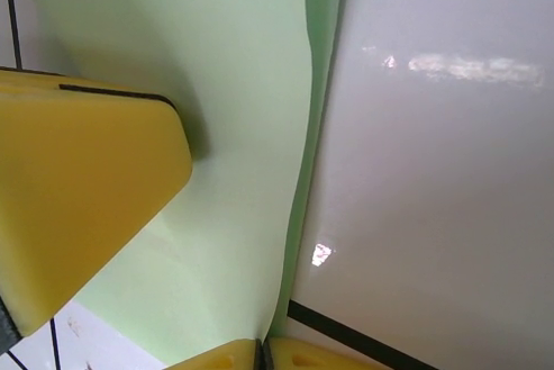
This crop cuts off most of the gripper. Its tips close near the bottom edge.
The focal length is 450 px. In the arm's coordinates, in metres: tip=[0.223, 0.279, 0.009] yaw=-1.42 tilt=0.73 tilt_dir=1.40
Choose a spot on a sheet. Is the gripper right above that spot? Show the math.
Sheet: at (235, 147)
Spot straight below the gripper: (269, 358)
Offset right in the picture ≈ -0.006 m
Offset up in the picture ≈ 0.044 m
Picture right, in the arm's axes = (cos(yaw), sin(yaw)) = (cos(-1.42), sin(-1.42)) = (0.150, -0.989)
Picture up, in the arm's axes = (-sin(yaw), cos(yaw)) = (0.989, 0.150)
Move = offset right × picture right + offset up × picture up = -0.006 × (0.150, -0.989) + 0.044 × (0.989, 0.150) = (0.043, 0.013) m
Goal = tip + move = (0.223, 0.279) + (0.043, 0.013) = (0.266, 0.292) m
Length of the move = √(0.043² + 0.013²) = 0.045 m
Lined up (within 0.02 m)? 0.045 ≥ 0.02, so no
